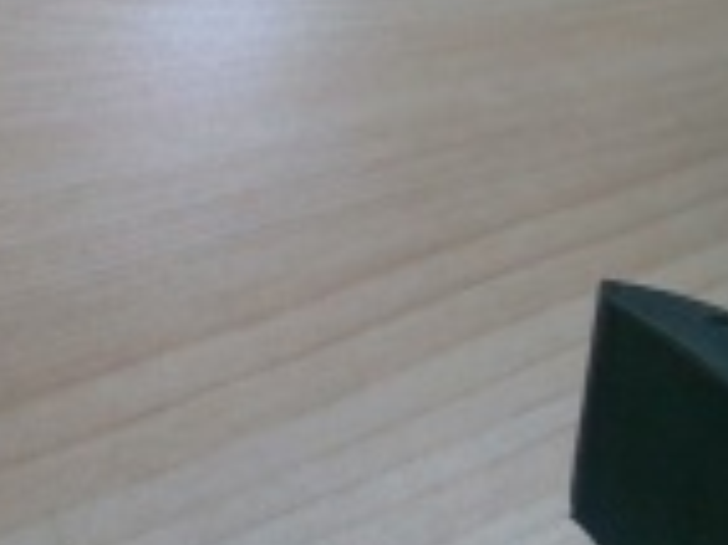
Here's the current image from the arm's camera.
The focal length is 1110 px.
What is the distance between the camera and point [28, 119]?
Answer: I'd estimate 23.1 cm.
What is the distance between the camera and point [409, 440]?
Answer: I'd estimate 20.2 cm.
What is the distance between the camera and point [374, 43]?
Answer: I'd estimate 28.0 cm.
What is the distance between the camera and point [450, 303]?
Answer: I'd estimate 22.7 cm.
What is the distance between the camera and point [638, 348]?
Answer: I'd estimate 10.2 cm.
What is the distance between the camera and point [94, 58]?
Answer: I'd estimate 25.0 cm.
